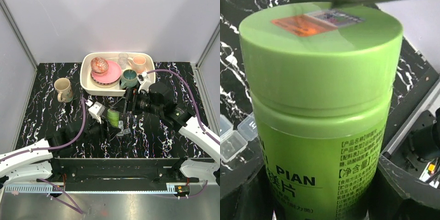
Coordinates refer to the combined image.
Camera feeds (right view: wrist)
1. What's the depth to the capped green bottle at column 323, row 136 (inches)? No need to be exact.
3 inches.
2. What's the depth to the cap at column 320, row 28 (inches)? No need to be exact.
3 inches.
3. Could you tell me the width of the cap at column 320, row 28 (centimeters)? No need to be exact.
4 centimeters.
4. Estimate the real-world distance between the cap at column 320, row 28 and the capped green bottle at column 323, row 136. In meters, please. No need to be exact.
0.03 meters.
